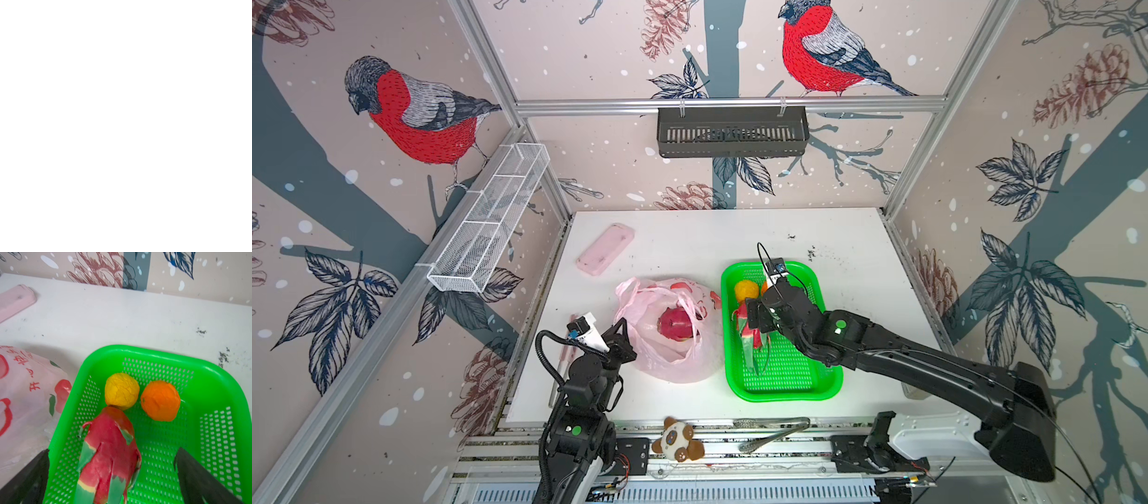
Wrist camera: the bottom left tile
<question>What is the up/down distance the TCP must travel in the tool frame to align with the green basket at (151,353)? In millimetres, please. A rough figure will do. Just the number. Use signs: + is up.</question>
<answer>6</answer>
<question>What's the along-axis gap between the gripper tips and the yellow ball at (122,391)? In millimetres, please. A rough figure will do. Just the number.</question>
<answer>156</answer>
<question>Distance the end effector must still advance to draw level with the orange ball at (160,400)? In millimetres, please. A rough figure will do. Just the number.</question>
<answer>138</answer>
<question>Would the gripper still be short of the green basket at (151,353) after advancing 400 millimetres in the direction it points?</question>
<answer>no</answer>
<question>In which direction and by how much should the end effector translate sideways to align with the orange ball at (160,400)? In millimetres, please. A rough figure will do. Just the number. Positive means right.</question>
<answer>82</answer>
